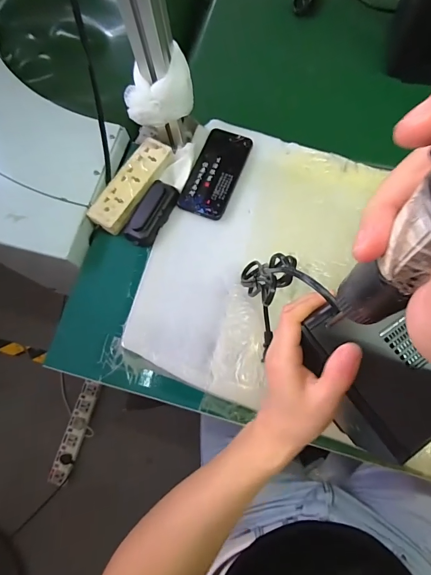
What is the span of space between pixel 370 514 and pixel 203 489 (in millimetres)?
332

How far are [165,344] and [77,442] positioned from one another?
36.41 inches

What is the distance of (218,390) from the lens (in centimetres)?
47.5

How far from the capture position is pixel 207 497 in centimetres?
32.6

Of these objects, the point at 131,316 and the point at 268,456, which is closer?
the point at 268,456

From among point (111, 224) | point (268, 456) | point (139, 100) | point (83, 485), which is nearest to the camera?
point (268, 456)

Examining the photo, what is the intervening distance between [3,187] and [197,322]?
0.384m

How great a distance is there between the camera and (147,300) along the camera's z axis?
515 mm

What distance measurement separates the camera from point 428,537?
0.494 metres

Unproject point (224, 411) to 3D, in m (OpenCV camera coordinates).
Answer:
(0.012, 0.168, 0.470)

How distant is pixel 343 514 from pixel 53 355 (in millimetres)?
480

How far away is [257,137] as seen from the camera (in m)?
0.574

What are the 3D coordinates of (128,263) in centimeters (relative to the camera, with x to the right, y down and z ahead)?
(-13.6, -3.8, 54.3)

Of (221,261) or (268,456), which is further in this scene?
(221,261)

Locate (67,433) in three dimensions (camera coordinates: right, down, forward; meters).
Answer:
(-0.510, 0.504, 1.195)

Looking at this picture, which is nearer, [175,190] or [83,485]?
[175,190]

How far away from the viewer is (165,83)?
46.7 centimetres

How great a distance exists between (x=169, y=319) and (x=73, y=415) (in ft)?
2.982

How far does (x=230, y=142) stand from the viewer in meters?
0.569

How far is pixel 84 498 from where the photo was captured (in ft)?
3.664

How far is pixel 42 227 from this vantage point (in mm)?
528

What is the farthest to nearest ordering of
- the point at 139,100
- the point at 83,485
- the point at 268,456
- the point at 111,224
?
the point at 83,485, the point at 111,224, the point at 139,100, the point at 268,456

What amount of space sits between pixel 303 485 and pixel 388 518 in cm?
12.4
